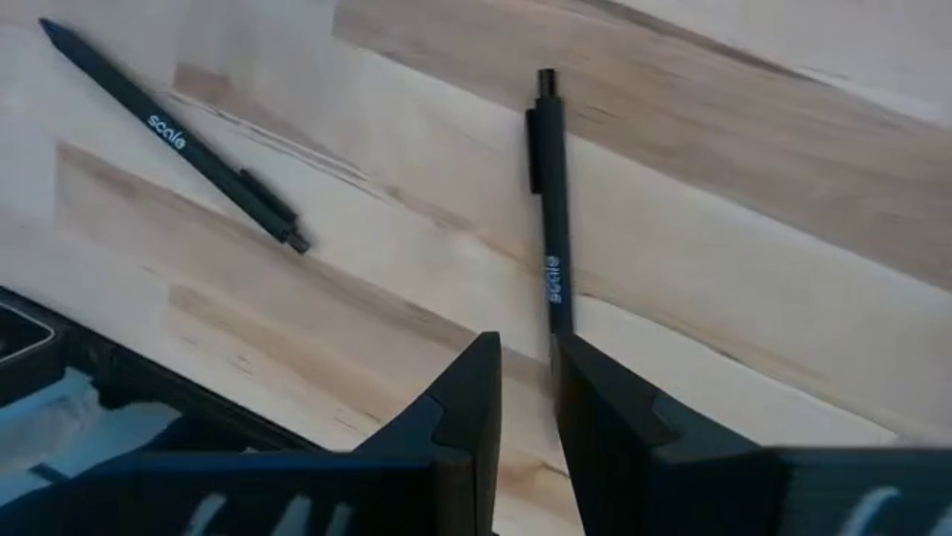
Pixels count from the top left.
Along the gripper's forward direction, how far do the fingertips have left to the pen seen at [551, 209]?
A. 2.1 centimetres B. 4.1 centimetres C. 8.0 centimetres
C
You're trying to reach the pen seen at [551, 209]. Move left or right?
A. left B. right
B
